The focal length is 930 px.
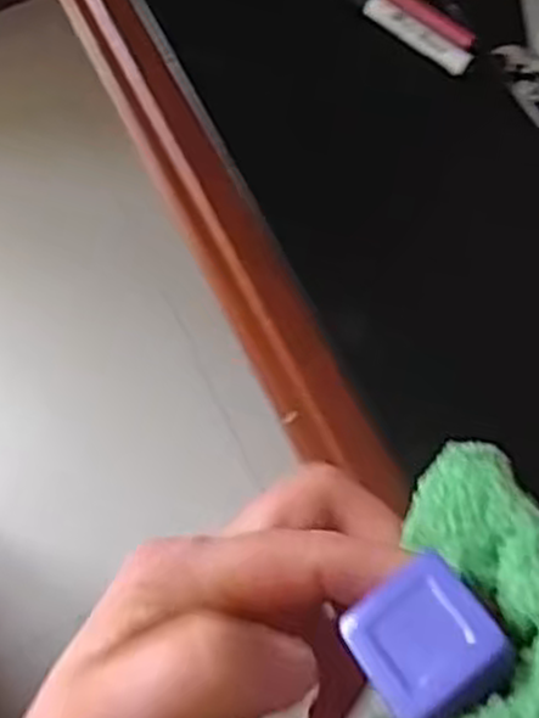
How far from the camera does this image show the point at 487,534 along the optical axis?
0.221 m

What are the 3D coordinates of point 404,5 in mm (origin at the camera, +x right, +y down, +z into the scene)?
(100, -262, 666)

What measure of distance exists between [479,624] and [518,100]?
0.516 m

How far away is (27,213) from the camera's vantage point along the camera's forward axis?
6.387ft

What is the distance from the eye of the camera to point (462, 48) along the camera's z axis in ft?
2.130

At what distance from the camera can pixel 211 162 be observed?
64.9cm

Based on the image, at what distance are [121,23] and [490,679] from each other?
59.9cm

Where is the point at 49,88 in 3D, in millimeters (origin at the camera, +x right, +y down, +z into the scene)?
(-436, -536, 1798)

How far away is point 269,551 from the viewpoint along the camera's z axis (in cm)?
23.8

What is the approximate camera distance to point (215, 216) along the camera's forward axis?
2.085 ft

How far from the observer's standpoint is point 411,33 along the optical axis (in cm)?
66.1

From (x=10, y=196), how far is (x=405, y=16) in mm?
1417

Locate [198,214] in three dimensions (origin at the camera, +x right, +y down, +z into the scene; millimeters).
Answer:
(-49, -100, 638)

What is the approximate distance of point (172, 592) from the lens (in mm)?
233

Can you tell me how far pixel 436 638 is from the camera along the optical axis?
21.0 centimetres

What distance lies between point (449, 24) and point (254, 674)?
562 mm
